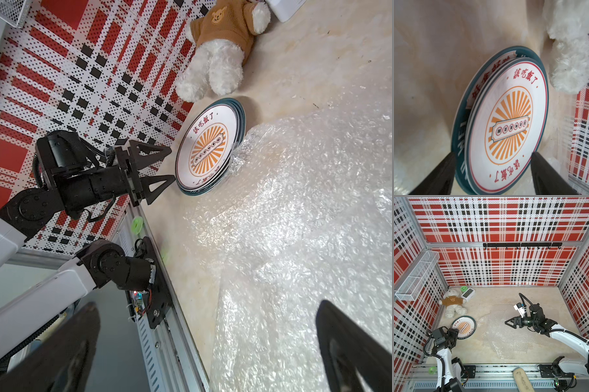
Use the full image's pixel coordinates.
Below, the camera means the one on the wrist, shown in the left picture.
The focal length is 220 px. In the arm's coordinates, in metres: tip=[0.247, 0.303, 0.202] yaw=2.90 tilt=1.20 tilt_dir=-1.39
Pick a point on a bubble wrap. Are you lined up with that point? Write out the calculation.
Bubble wrap: at (362, 237)
Spot straight below the gripper: (345, 330)
Error right in the image ~ 0.039 m
Error up in the image ~ 0.075 m
Image right, in the arm's axes = (cos(yaw), sin(yaw)) = (cos(2.90), sin(2.90)) = (-0.971, 0.239)
Image up, in the arm's axes = (-sin(yaw), cos(yaw)) = (-0.239, -0.971)
Move = error right * image right + error up * image up = 0.039 * (-0.971, 0.239) + 0.075 * (-0.239, -0.971) = (-0.056, -0.064) m
New position = tip + move = (0.247, 0.303) + (-0.056, -0.064) = (0.191, 0.239) m
Distance to move = sqrt((-0.056)**2 + (-0.064)**2) = 0.085 m
Lined up (within 0.02 m)? 0.085 >= 0.02, so no
